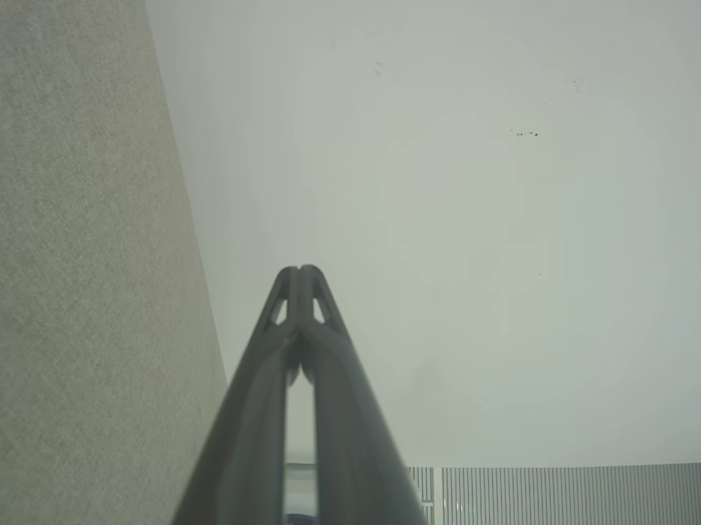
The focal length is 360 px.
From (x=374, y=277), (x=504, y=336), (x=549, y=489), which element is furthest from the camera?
(x=549, y=489)

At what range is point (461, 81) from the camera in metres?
0.54

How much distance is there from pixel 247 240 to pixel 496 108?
485mm

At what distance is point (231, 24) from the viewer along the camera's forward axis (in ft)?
1.54

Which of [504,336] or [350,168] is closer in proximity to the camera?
[350,168]

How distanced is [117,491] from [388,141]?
0.55 metres

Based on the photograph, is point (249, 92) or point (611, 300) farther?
point (611, 300)

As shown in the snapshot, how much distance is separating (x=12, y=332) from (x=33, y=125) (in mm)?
97

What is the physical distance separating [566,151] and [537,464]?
1004mm

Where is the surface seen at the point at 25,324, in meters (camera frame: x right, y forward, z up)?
(-0.151, 0.147, -0.029)

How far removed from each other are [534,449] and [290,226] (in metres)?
1.05

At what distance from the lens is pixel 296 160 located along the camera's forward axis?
0.59 metres

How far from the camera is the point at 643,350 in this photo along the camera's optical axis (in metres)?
0.94

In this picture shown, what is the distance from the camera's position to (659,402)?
1053mm

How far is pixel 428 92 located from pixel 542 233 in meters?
0.36

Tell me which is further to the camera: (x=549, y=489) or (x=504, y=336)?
(x=549, y=489)

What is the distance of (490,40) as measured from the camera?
1.674ft

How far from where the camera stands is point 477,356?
916 mm

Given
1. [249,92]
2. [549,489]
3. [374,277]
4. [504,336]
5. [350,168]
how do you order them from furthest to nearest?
1. [549,489]
2. [504,336]
3. [374,277]
4. [350,168]
5. [249,92]

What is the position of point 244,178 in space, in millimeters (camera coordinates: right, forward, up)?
(-187, 606, 149)

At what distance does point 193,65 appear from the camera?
49.6cm

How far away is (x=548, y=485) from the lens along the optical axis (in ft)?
3.74

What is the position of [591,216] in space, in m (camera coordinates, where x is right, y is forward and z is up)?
(0.448, 0.697, 0.086)
